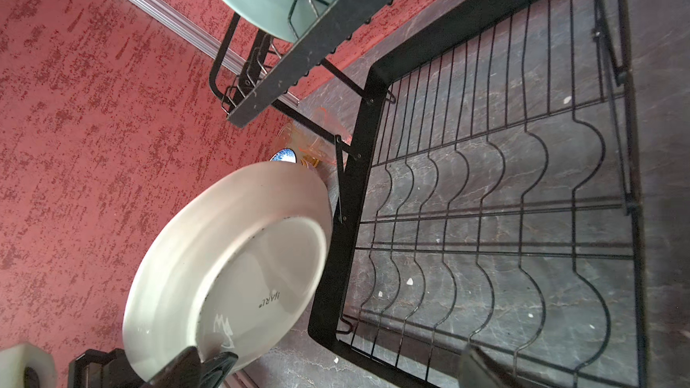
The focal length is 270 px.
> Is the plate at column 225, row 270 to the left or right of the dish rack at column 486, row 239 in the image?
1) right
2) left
2
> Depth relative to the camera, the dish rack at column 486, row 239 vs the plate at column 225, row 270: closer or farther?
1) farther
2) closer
1
